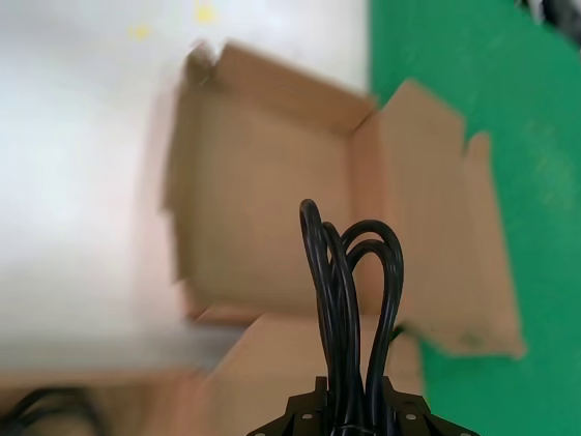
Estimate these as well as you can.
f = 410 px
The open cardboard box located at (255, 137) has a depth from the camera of 41 centimeters.
